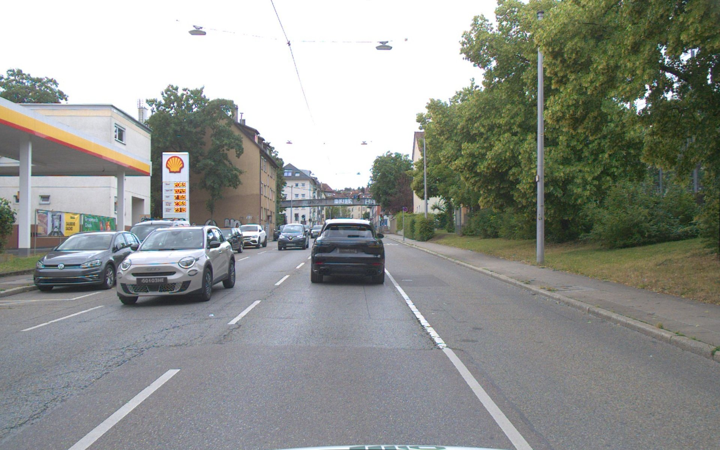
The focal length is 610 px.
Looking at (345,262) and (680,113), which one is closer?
(345,262)

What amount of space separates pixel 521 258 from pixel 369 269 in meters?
10.0

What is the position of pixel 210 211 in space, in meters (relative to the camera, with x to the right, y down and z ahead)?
(-16.80, -1.00, 65.62)

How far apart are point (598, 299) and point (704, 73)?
264 inches

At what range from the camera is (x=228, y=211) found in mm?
69231

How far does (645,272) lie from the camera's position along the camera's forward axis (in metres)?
14.7

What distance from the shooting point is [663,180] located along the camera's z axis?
21704 millimetres

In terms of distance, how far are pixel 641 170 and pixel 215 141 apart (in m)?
47.9

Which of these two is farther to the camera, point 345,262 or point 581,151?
point 581,151

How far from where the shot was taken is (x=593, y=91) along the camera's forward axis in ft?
47.7

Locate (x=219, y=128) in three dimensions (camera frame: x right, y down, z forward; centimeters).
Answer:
(-1551, -941, 6397)

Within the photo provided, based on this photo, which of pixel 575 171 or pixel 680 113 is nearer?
pixel 680 113

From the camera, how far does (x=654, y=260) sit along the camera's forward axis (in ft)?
54.4

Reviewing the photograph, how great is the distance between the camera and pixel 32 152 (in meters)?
24.2

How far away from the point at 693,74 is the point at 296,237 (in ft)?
86.2

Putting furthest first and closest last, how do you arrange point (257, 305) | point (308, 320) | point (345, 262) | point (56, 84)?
point (56, 84)
point (345, 262)
point (257, 305)
point (308, 320)

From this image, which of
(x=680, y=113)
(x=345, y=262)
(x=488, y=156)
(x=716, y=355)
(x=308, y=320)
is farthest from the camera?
(x=488, y=156)

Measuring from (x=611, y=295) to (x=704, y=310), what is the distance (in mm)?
2472

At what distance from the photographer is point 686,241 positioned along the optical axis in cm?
1904

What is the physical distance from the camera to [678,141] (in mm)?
16853

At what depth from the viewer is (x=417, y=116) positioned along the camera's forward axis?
6180 centimetres

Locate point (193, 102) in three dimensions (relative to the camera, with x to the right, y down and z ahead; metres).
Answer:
(-19.33, -12.66, 67.77)

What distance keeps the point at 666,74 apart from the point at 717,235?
14.4 feet
